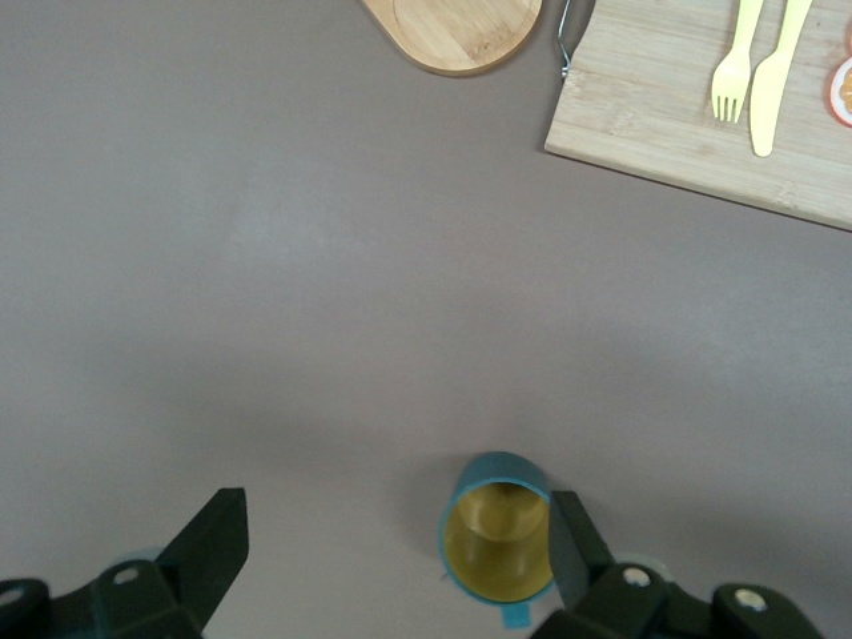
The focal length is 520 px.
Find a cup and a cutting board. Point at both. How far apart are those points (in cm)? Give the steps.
Cup: pixel (493, 533), depth ≈ 42.0 cm
Cutting board: pixel (634, 112), depth ≈ 40.8 cm
Offset across the image ≈ 35.7 cm
Depth offset = 42.0 - 40.8 = 1.2 cm
Distance = √(offset across the image² + depth offset²) = √(35.7² + 1.2²) = 35.7 cm
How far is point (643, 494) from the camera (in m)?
0.41
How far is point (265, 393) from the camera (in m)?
0.45
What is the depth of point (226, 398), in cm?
45.8
